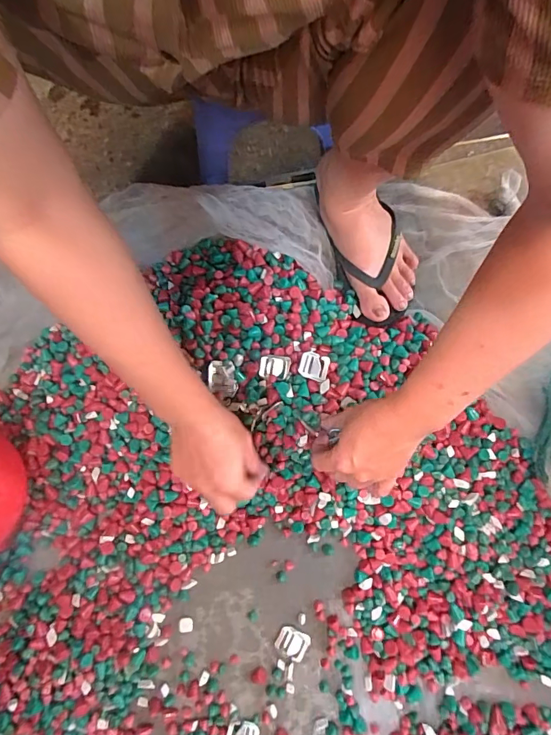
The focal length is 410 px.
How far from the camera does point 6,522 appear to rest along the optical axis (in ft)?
1.422

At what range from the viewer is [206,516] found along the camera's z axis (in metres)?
0.471

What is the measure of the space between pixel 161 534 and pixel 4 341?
0.961 feet

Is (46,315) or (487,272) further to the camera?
(46,315)

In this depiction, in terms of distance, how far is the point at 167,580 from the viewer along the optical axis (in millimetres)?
475

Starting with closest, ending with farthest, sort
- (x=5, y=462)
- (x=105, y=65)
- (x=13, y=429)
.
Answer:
1. (x=105, y=65)
2. (x=5, y=462)
3. (x=13, y=429)

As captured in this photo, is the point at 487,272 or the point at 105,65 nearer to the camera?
the point at 487,272

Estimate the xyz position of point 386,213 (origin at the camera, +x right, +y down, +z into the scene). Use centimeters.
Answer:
(13.7, -19.0, 51.3)

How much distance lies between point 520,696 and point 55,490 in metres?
0.573

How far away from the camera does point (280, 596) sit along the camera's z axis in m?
0.480

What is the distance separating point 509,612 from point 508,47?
1.706 ft

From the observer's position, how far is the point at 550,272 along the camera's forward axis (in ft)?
0.844

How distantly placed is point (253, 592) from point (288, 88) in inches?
20.13

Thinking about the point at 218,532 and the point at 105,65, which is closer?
the point at 105,65

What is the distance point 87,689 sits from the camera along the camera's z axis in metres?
0.445

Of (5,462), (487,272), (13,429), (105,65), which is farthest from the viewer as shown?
(13,429)

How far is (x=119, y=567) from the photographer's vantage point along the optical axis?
18.87 inches

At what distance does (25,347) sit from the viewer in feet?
1.676

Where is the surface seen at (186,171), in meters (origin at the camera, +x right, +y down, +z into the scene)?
(-0.160, -0.354, 0.750)

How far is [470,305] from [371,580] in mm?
334

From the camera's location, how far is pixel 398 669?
1.497 feet

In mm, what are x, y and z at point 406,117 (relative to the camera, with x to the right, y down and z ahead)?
(85, -163, 270)

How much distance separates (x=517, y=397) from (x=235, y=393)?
34.8cm
